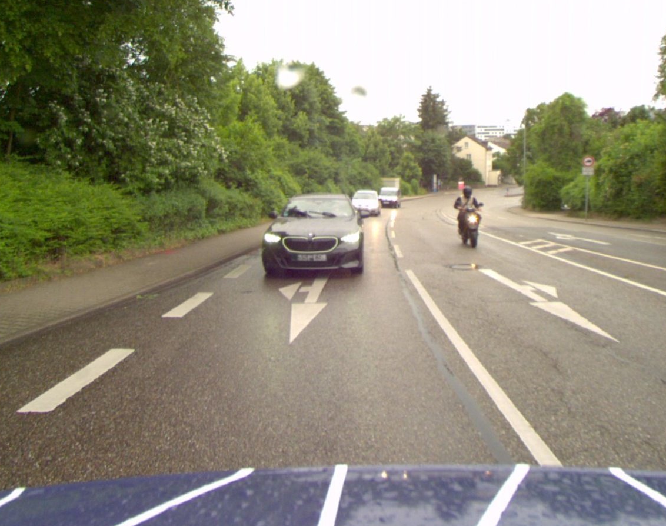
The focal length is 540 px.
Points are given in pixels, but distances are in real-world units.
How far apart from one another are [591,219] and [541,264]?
21.4 m

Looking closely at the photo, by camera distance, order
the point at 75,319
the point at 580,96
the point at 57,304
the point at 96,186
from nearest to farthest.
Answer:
the point at 75,319 → the point at 57,304 → the point at 96,186 → the point at 580,96

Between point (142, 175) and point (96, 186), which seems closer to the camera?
point (96, 186)

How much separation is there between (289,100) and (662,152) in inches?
1162

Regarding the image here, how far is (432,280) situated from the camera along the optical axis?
391 inches

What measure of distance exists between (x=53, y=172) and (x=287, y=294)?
6.32 metres

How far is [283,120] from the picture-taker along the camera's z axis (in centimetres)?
4493

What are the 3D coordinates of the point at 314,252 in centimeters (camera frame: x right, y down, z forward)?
(-32, -21, 939)

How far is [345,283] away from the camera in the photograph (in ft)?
32.1

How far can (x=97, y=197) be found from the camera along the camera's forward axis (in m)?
10.6

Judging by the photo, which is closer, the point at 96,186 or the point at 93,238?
the point at 93,238

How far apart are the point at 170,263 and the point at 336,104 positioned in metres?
53.9

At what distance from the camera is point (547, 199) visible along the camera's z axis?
1776 inches

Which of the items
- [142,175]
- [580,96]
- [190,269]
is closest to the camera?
[190,269]

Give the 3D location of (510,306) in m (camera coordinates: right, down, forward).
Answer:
(2.52, 0.58, 7.67)

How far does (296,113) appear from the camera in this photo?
47.3 meters

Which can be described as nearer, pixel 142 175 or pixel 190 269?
pixel 190 269

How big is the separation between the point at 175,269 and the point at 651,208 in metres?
23.1

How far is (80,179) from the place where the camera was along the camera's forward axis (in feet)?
40.8

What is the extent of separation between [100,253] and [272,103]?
29647mm

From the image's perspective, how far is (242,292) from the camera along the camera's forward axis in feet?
30.2

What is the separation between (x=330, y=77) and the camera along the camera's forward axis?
61.0m

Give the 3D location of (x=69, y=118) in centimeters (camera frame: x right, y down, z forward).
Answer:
(-622, -343, 1242)
